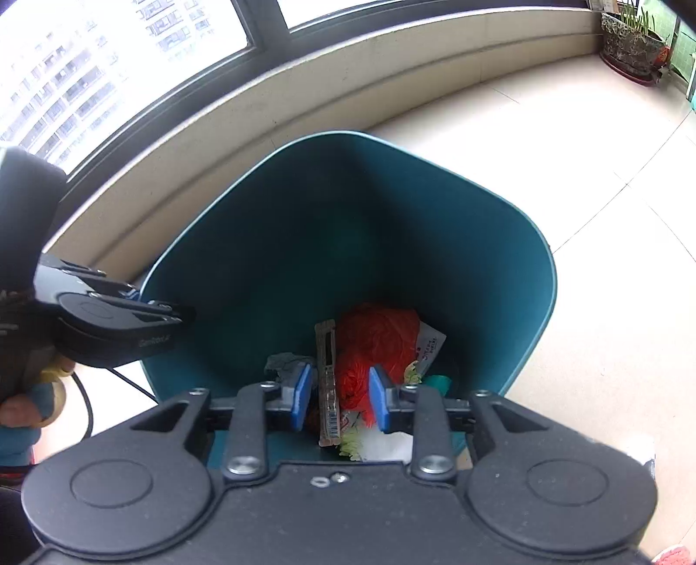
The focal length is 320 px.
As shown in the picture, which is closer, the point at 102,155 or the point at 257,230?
the point at 257,230

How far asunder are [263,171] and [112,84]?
512 millimetres

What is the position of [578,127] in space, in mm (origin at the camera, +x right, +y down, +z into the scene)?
(586, -418, 562)

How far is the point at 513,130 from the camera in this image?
1.920ft

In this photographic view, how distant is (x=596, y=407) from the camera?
33.5 centimetres

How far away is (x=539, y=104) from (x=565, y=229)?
425mm

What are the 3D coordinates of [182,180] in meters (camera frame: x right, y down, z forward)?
(-0.316, -0.226, 0.551)

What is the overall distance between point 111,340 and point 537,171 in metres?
0.69

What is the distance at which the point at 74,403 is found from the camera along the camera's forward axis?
484 mm

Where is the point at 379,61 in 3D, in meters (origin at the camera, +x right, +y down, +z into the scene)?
(0.077, -0.495, 0.550)

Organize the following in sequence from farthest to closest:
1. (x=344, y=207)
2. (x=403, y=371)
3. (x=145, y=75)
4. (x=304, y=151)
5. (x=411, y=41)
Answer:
1. (x=411, y=41)
2. (x=145, y=75)
3. (x=403, y=371)
4. (x=344, y=207)
5. (x=304, y=151)

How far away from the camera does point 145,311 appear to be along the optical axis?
16.1 centimetres

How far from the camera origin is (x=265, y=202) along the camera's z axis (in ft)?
0.79

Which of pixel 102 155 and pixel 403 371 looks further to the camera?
pixel 102 155

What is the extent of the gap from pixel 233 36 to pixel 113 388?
0.72 meters

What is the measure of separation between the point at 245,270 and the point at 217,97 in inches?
17.53

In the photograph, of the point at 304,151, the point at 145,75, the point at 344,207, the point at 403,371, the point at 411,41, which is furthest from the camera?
the point at 411,41

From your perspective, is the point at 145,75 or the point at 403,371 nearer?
the point at 403,371

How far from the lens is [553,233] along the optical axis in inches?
18.23

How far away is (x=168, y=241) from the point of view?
62.5cm

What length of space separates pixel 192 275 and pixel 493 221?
21.2 centimetres

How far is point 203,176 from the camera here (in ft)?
1.88

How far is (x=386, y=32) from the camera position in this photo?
50.3 centimetres
